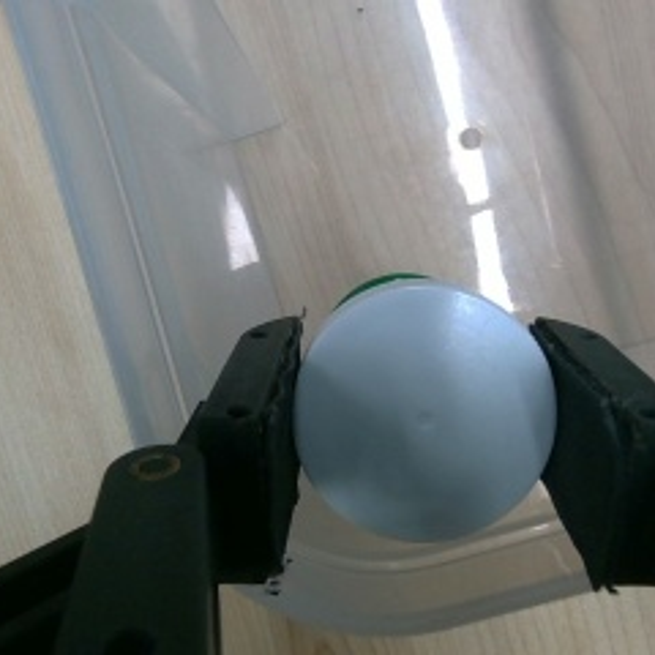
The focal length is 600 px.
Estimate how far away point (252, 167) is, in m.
0.18
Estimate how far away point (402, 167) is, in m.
0.17
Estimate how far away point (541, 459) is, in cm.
8.6
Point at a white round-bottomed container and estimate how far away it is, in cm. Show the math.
Position in the image: (421, 408)
Edge pixels: (425, 279), (425, 541)
Span in pixels = 541 - 279 = 262 px
True span ~ 3.8 cm
Depth = focal length * true span / span in pixels = 600 * 3.8 / 262 = 8.7 cm
